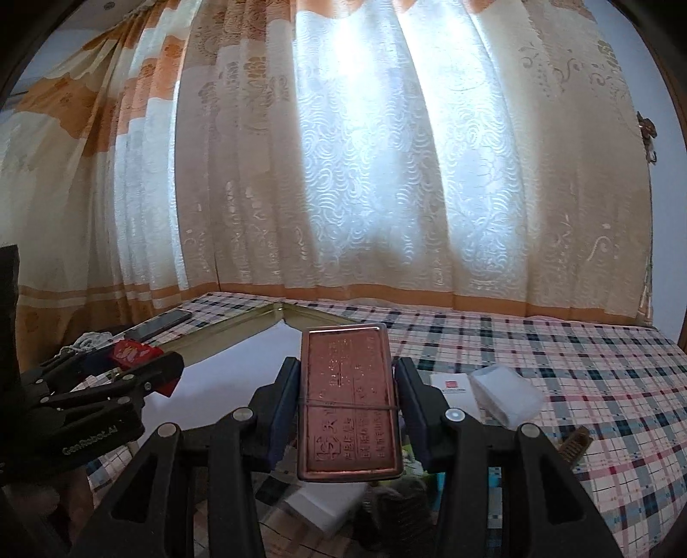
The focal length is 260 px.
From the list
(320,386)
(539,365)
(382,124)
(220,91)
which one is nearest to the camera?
(320,386)

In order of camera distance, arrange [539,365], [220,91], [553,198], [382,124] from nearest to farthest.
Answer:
[539,365] → [553,198] → [382,124] → [220,91]

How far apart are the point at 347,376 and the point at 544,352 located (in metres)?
0.343

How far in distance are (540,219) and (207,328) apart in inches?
21.95

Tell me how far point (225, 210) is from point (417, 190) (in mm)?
456

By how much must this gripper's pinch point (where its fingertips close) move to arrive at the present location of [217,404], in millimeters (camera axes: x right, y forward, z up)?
(-139, 112, -80)

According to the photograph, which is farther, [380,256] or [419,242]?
[380,256]

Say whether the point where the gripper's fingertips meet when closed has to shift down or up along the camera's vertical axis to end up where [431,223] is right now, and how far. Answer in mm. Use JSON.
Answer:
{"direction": "up", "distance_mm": 159}

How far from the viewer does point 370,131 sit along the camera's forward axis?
42.7 cm

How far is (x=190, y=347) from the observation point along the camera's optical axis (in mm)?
306

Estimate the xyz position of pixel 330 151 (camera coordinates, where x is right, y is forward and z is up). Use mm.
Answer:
(-31, 449, 275)

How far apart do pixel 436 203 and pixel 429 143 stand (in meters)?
0.106

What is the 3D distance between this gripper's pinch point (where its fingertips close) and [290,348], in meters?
0.247

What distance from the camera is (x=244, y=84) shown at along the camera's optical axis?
445mm

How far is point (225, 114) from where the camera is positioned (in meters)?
0.485

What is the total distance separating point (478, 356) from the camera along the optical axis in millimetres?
320

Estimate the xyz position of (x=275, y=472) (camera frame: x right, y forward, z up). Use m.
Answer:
(-0.057, 0.170, -0.141)

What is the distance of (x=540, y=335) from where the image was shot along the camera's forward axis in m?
0.344

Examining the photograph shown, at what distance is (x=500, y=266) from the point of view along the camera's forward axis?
405 millimetres

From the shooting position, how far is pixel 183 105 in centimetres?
48.6

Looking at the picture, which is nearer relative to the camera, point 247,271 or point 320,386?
point 320,386

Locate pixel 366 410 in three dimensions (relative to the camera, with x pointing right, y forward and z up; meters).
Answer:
(0.008, 0.100, -0.047)

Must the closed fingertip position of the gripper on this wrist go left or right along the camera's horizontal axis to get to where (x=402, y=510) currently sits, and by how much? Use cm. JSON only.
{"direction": "right", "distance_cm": 2.5}

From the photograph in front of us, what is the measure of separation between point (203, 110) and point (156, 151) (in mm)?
231

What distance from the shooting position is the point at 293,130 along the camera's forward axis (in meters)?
0.443

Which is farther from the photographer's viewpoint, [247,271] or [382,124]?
[247,271]
